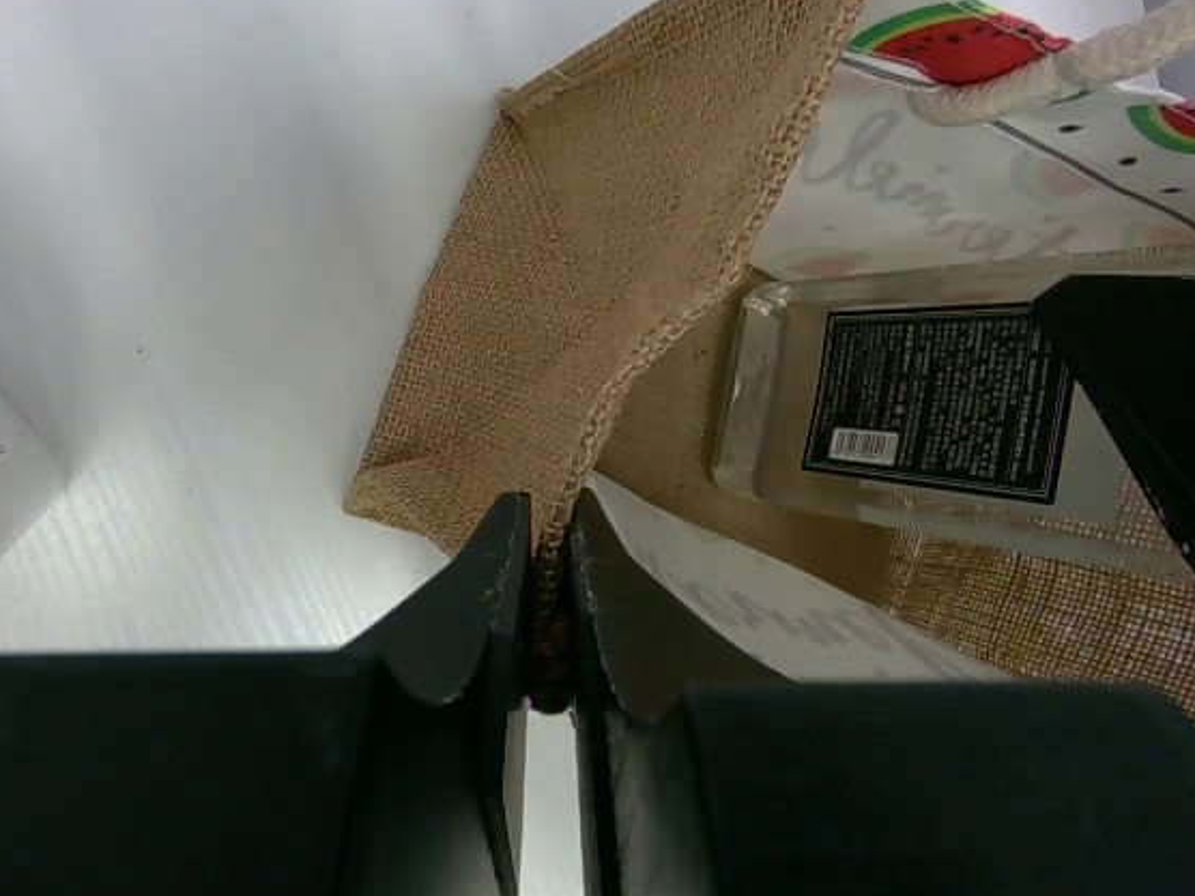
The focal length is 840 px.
<question>Width of the printed label at <951, 396> please. Report lengths in centimetres. Reply in plain English.</question>
<answer>For the printed label at <951, 396>, the width is 5.0 centimeters.</answer>
<question>Can you tell me whether the printed label at <951, 396> or the tan burlap bag at <630, 160> is closer to the camera? Reply in plain English.</question>
<answer>Looking at the printed label at <951, 396> and the tan burlap bag at <630, 160>, the camera sits closer to the tan burlap bag.</answer>
<question>What's the physical length of the printed label at <951, 396>? Report lengths in centimetres. Reply in plain English.</question>
<answer>The span of the printed label at <951, 396> along its longest direction is 7.3 centimeters.</answer>
